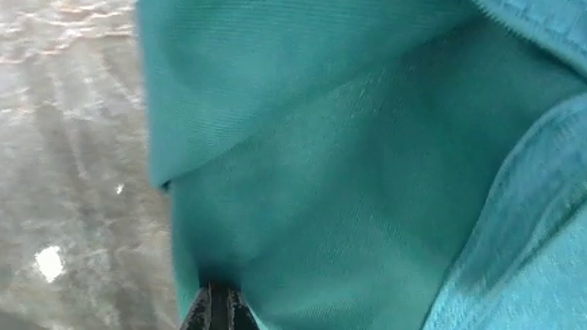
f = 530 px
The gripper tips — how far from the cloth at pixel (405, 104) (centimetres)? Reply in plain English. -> Straight-line range from the fingertips to the cloth at pixel (405, 104): 7.4 centimetres.
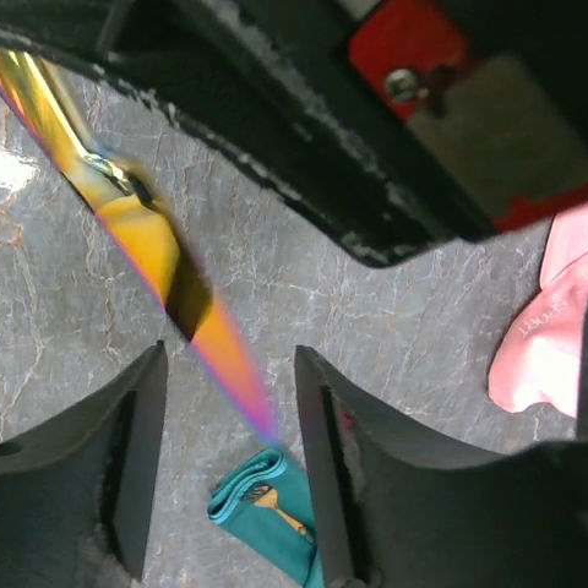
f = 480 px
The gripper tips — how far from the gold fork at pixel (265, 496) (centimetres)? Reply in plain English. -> Straight-line range from the fingertips to the gold fork at pixel (265, 496): 31.9 centimetres.
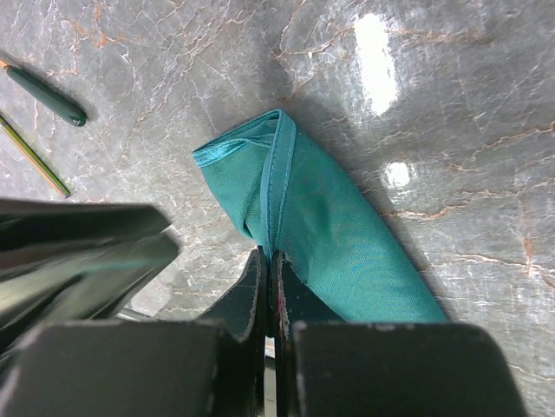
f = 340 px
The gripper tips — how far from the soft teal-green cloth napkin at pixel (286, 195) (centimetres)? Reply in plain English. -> Straight-line range from the fingertips to the soft teal-green cloth napkin at pixel (286, 195): 3.0 centimetres.
